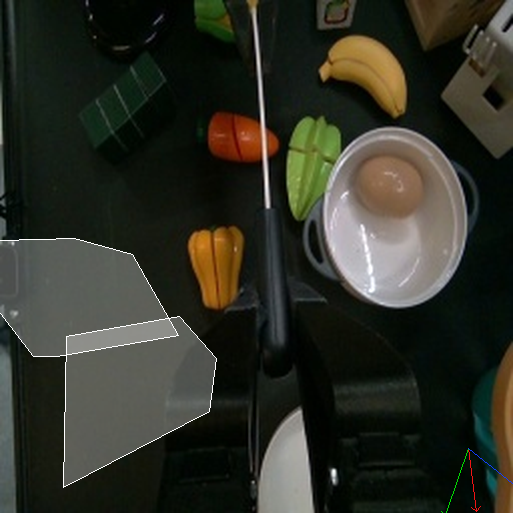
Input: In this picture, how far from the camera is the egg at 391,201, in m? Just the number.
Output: 0.280
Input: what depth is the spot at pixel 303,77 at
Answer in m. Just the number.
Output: 0.328
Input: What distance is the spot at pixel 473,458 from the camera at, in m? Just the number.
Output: 0.262
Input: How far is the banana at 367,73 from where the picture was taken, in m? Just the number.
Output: 0.300
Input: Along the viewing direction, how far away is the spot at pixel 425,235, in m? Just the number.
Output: 0.286
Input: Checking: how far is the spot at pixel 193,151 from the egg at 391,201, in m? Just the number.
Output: 0.195
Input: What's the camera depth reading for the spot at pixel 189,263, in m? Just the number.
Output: 0.304
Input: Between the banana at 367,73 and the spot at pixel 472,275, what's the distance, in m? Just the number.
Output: 0.172
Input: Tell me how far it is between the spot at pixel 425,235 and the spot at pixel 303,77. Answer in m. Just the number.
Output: 0.170
